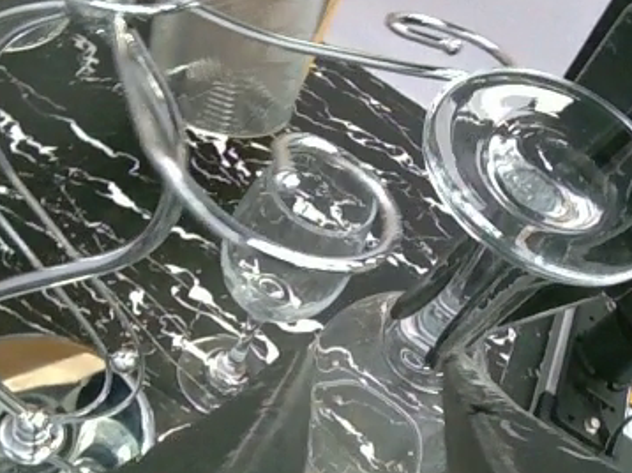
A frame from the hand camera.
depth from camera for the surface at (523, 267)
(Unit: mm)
162 mm
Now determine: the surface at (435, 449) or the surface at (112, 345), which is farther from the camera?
The surface at (112, 345)
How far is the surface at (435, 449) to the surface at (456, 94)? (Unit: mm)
141 mm
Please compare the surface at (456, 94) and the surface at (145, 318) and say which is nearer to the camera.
The surface at (456, 94)
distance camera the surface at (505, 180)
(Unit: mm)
173 mm
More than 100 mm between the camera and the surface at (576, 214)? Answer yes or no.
Yes
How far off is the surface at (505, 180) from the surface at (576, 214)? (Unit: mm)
20 mm
